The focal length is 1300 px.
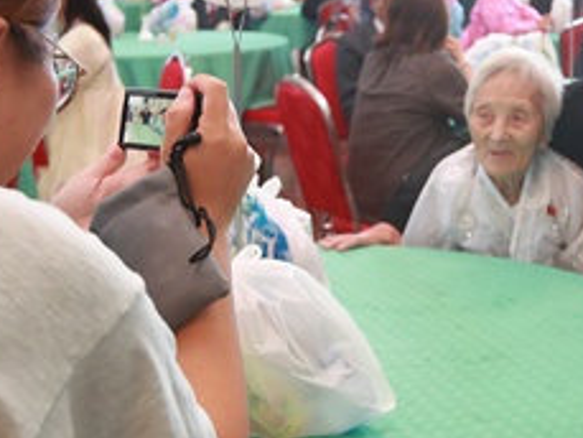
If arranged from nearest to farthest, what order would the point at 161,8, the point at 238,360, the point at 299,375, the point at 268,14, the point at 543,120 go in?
the point at 238,360
the point at 299,375
the point at 543,120
the point at 161,8
the point at 268,14

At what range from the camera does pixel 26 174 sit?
14.1 ft

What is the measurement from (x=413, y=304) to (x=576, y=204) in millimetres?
559

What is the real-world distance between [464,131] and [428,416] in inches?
102

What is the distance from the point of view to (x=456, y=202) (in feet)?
8.82

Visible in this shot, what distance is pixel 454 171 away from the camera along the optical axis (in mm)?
2736

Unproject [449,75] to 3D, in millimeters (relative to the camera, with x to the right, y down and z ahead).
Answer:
(493, -448, 4075)

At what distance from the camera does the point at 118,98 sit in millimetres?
3778

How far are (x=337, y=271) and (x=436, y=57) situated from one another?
72.0 inches

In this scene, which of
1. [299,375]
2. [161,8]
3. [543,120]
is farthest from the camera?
[161,8]

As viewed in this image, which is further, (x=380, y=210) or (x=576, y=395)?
(x=380, y=210)

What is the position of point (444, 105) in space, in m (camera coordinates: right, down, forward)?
(0.47, -0.35, 4.03)

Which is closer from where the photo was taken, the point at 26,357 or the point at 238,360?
the point at 26,357

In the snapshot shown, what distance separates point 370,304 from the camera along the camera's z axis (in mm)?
2204

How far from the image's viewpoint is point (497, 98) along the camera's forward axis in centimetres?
262

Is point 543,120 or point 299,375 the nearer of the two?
point 299,375

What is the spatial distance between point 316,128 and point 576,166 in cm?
115

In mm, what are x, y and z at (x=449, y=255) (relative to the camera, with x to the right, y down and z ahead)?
(306, 72, 2513)

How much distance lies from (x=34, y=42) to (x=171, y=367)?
0.83 ft

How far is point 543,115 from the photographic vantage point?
2641 millimetres

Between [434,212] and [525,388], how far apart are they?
3.35 ft

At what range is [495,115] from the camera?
2.62 m

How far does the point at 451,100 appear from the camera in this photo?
13.3 ft
